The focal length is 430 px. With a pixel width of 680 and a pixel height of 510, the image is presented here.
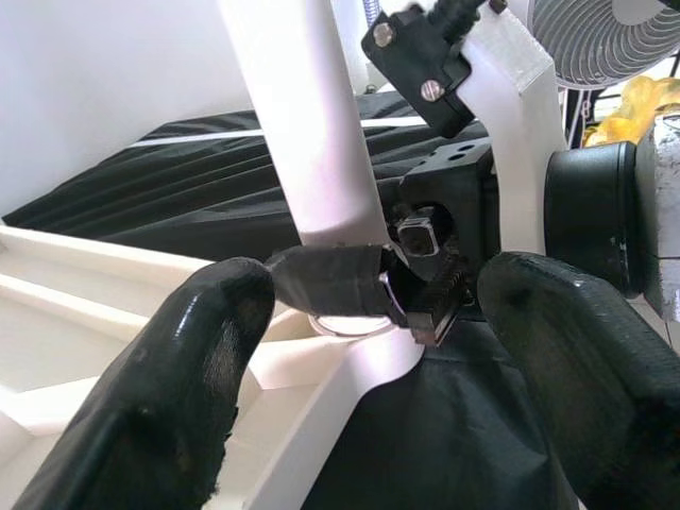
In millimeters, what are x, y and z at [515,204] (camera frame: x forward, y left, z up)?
(118, -47, 14)

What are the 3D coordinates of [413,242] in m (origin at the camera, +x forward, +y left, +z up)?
(0.139, -0.022, 0.004)

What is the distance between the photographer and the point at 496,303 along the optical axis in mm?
94

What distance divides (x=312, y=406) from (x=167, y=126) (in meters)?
0.82

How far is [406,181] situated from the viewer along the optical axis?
14.2 centimetres

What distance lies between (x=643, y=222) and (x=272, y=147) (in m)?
0.11

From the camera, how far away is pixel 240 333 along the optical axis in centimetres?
8.0

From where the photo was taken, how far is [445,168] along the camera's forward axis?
0.13 meters

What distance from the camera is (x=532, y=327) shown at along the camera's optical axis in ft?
0.26

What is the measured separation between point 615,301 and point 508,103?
2.33 inches

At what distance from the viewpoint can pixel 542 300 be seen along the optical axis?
0.08m

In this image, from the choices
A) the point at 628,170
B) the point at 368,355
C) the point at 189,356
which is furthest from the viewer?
the point at 368,355

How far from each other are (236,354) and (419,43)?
0.282 feet

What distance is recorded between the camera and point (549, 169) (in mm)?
118

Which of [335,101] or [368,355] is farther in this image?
[368,355]

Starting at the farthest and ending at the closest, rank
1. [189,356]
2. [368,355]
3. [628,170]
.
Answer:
[368,355] > [628,170] > [189,356]

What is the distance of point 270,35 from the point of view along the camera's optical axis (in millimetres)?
122

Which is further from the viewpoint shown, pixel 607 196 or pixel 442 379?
pixel 442 379

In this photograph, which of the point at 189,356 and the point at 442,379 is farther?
the point at 442,379

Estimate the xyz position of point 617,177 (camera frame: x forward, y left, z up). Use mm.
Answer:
(106, -67, 19)

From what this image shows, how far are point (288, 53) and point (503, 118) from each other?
0.204 feet

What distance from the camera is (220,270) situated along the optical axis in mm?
85

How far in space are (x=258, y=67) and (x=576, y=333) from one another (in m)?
0.11
